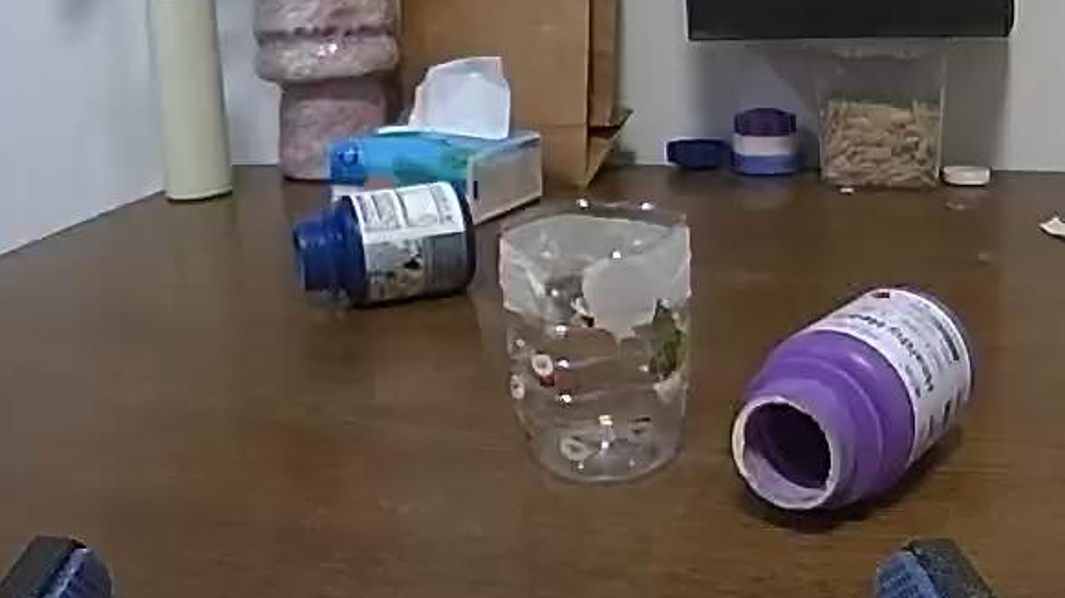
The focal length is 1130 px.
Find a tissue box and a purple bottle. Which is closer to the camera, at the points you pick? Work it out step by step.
Tissue box: at (494, 172), depth ~ 82.3 cm
Purple bottle: at (851, 395), depth ~ 35.4 cm
Depths: 35.4 < 82.3
Answer: purple bottle
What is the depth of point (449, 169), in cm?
80.5
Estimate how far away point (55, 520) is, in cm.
40.3
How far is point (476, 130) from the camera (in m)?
0.85
